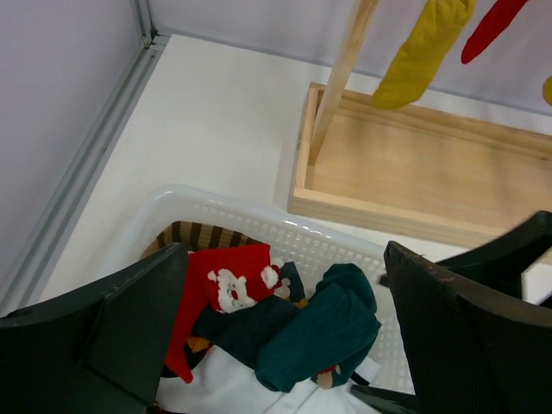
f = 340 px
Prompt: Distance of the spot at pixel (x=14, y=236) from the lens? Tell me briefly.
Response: Depth: 0.447 m.

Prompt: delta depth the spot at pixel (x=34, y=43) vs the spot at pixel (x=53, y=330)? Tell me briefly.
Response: Close to 0.350 m.

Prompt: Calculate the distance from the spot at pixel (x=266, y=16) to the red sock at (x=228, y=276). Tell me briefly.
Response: Estimated: 0.534 m.

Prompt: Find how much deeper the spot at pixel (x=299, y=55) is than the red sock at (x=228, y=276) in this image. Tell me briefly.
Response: Approximately 0.357 m.

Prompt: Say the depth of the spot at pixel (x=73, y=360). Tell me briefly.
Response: Looks like 0.073 m.

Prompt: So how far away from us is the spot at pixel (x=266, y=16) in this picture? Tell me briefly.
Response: Close to 0.650 m.

